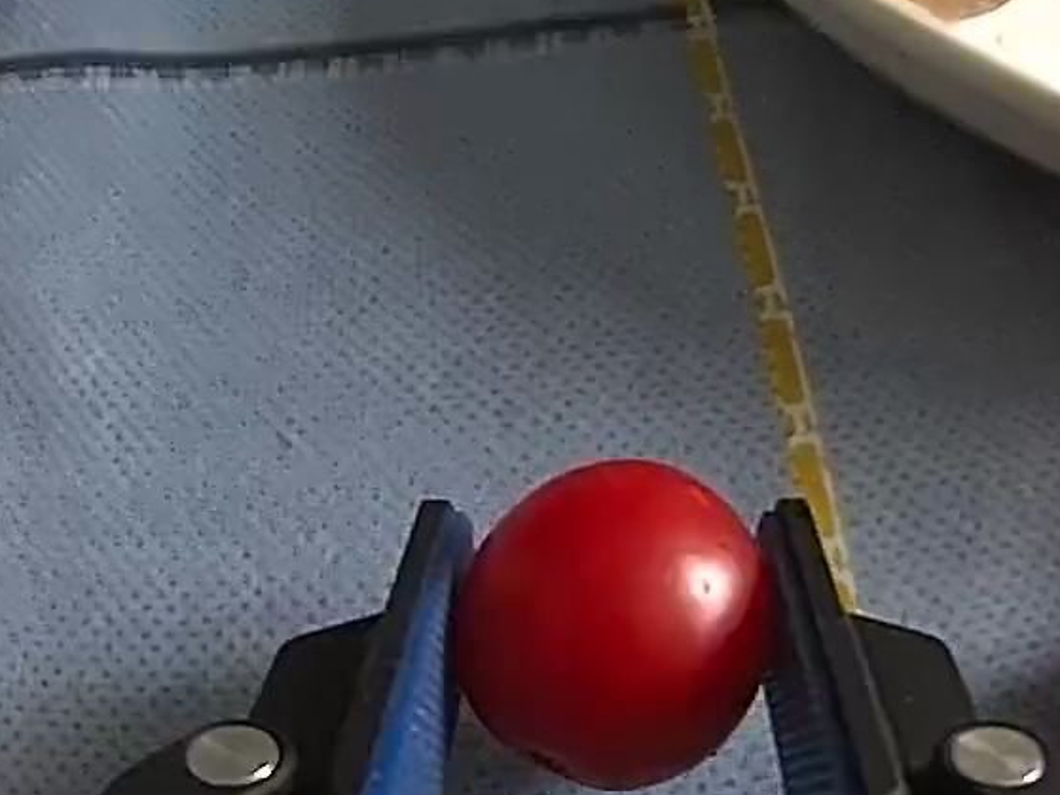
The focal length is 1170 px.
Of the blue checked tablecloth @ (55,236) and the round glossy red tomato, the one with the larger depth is the blue checked tablecloth.
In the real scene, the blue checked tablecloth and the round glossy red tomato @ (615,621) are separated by 0.12 m, point to point.
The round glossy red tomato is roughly 0.03 m across.
